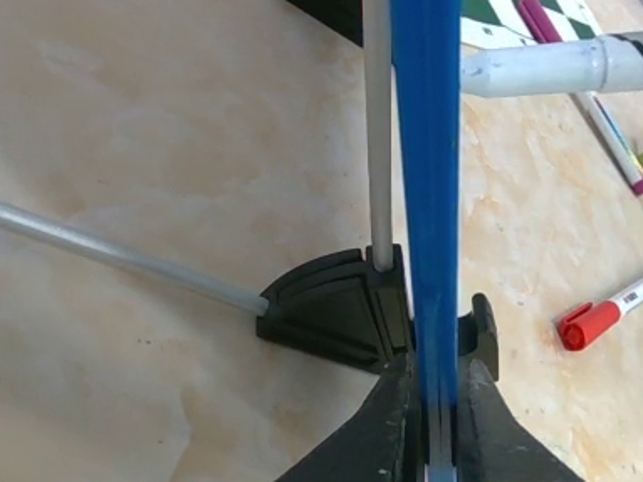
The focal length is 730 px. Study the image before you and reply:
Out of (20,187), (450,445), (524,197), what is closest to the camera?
(450,445)

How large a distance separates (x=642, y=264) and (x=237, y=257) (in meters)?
0.250

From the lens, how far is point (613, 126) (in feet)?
1.363

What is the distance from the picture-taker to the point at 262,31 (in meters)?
0.265

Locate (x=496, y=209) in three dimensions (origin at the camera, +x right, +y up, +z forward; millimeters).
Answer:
(74, 14, 301)

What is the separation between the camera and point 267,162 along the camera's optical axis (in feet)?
0.756

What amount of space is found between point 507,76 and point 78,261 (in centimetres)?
10.6

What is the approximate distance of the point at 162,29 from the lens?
23.4 cm

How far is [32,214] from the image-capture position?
0.174 m

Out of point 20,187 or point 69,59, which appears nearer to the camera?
point 20,187

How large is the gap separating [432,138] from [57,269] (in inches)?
4.82

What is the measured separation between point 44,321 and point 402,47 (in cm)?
12.4

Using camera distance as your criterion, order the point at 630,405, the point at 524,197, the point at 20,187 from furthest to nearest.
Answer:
the point at 524,197 > the point at 630,405 > the point at 20,187

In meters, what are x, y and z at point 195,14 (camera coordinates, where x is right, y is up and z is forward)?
(-0.039, 0.073, 0.247)

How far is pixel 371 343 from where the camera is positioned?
19.5 cm

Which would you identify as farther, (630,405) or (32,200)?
(630,405)

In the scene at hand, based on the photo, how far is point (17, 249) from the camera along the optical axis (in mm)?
169

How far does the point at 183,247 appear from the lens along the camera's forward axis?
0.636ft

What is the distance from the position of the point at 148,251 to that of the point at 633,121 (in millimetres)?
389

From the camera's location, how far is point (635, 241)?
0.372 metres

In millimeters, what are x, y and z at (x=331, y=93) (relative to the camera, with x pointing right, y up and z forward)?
(5, 53, 270)

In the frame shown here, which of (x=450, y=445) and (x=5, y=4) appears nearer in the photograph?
(x=450, y=445)

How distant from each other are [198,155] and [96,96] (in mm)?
30
